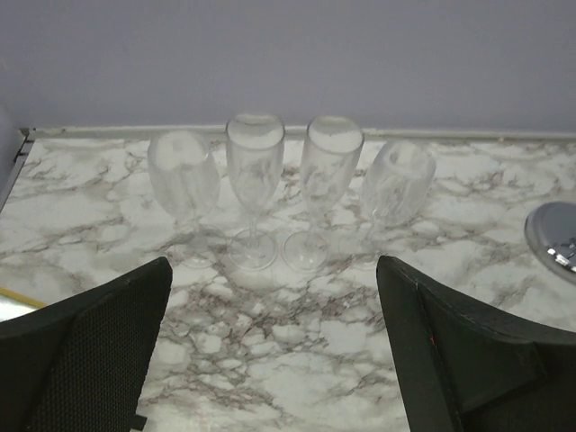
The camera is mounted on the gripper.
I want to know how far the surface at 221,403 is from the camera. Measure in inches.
14.6
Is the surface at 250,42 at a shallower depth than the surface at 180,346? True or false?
false
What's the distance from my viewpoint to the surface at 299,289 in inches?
17.9
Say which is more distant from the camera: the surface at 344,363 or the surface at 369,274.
surface at 369,274
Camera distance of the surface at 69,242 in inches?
18.2
